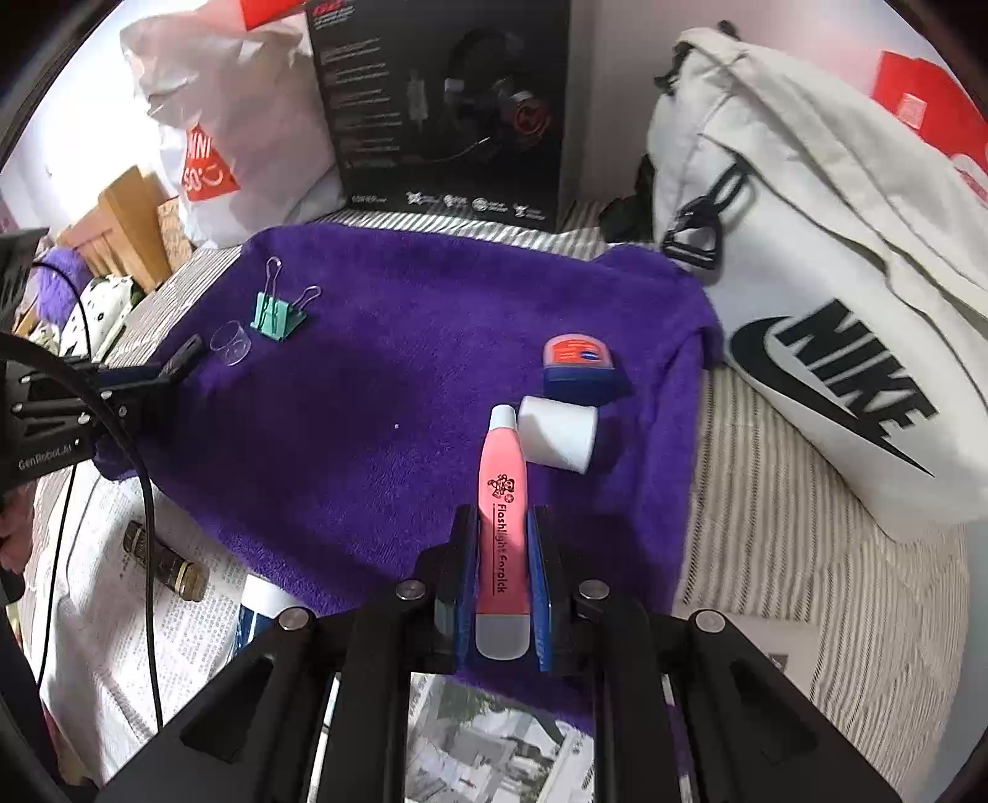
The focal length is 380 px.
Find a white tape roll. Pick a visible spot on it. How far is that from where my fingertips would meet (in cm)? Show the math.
Where the fingertips would meet: pixel (505, 524), depth ≈ 12.9 cm
White tape roll: pixel (559, 438), depth ≈ 15.4 cm
Forward = object depth - fingertip depth = 15.4 - 12.9 = 2.5 cm
Right of the fingertips ≈ 2.2 cm
Down from the fingertips ≈ -2.9 cm
Total distance = sqrt(forward^2 + right^2 + down^2) = sqrt(2.5^2 + 2.2^2 + (-2.9)^2) = 4.4 cm
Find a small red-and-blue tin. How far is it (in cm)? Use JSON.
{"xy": [577, 365], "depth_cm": 17.4}
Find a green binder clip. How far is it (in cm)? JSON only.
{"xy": [275, 318], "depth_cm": 21.3}
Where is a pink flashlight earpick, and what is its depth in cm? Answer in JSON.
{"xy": [504, 494], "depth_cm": 11.8}
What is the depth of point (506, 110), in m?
0.197
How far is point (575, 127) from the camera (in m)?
0.221
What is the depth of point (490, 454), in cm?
12.6
